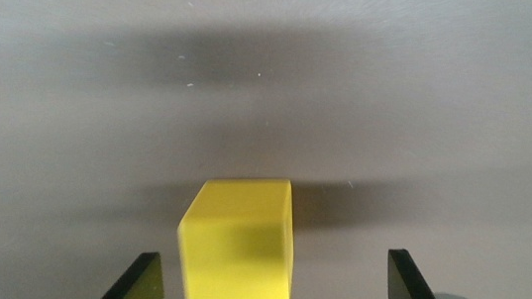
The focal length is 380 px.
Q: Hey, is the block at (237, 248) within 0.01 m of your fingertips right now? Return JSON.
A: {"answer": false}
